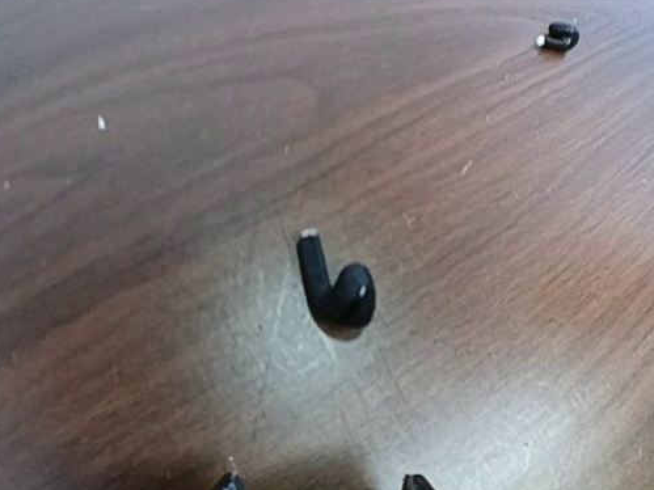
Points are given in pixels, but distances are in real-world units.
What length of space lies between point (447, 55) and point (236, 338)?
0.151m

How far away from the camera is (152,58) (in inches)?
5.89

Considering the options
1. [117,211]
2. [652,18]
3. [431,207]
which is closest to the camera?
[117,211]

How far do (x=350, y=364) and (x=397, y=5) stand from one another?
0.168 meters

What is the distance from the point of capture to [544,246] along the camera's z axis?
0.483ft

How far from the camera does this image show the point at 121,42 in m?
0.151

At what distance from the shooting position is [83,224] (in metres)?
0.118

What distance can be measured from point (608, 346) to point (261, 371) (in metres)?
0.123

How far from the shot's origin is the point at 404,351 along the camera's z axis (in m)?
0.121

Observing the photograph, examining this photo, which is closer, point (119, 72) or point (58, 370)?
point (58, 370)

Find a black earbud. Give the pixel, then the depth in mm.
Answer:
[338, 288], 120 mm

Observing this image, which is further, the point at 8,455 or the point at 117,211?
the point at 117,211

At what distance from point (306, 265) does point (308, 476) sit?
5.8cm

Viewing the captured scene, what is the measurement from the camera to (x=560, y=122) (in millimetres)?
180

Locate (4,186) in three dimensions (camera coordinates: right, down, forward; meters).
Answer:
(-0.105, -0.020, 0.117)

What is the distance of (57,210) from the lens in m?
0.118

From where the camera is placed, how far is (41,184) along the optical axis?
120mm

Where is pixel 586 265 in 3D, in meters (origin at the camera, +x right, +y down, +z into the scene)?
(0.099, 0.007, 0.148)
